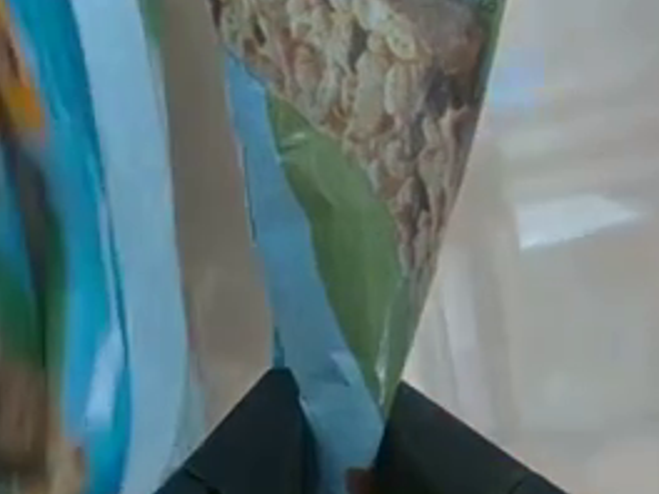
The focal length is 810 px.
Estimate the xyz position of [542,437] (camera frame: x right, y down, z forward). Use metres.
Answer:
(0.051, 0.046, 0.201)

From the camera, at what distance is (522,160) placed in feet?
0.600

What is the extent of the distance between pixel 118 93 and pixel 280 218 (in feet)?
0.178

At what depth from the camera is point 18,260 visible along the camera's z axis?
0.143 metres

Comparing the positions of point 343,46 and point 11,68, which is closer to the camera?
point 343,46

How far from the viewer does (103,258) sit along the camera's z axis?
142 millimetres

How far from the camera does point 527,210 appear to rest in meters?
0.186

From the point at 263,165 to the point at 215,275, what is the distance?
86 millimetres

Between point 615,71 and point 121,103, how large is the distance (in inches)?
4.24

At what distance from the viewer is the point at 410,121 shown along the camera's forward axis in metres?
0.095

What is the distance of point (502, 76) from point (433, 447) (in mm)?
114

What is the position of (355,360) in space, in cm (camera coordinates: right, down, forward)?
(0.3, 1.3, 9.3)

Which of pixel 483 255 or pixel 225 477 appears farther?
pixel 483 255

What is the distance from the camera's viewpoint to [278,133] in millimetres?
94

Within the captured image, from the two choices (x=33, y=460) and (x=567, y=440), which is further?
(x=567, y=440)

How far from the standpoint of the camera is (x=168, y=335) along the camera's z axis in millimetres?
147

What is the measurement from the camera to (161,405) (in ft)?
0.498
